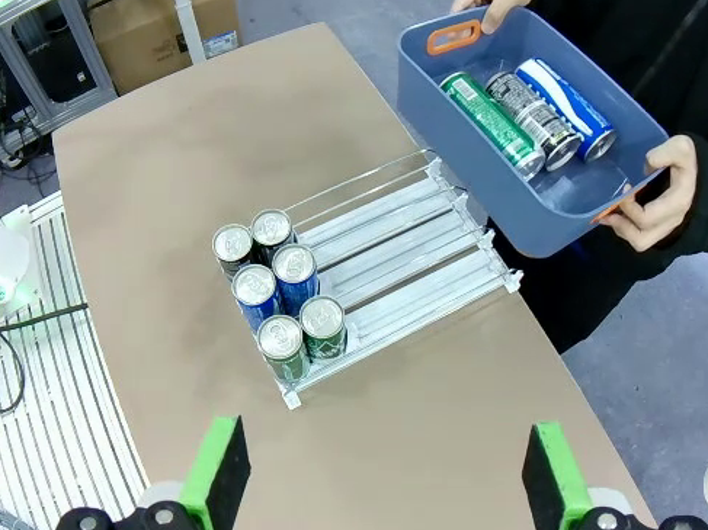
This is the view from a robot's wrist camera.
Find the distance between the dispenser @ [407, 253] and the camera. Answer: roughly 776 mm
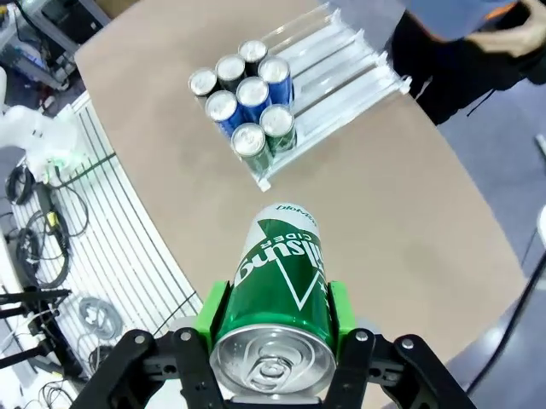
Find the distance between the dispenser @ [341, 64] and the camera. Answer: roughly 587 mm
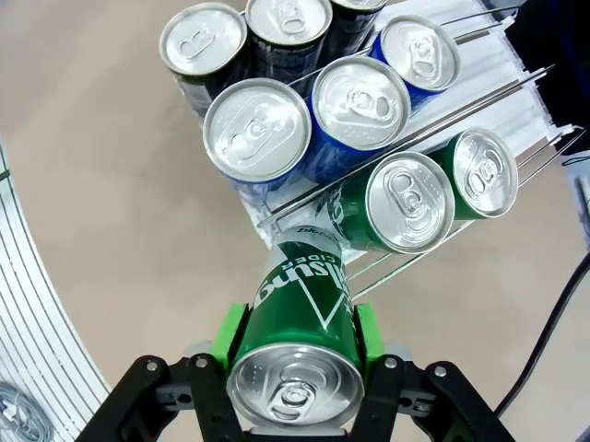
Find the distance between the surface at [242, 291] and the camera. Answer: roughly 296 mm
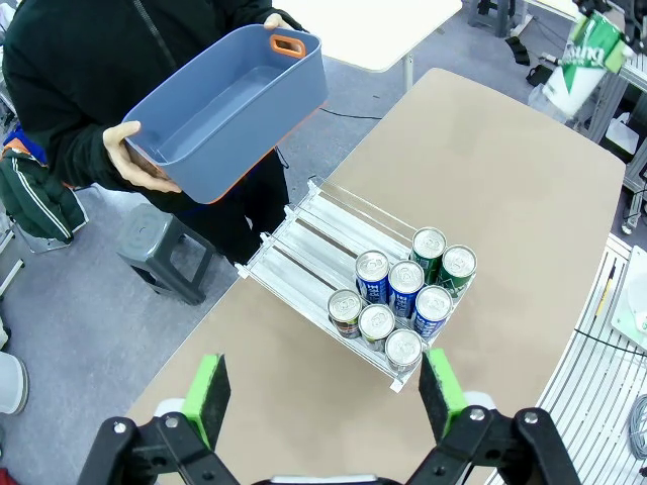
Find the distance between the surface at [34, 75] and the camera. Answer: roughly 416 mm
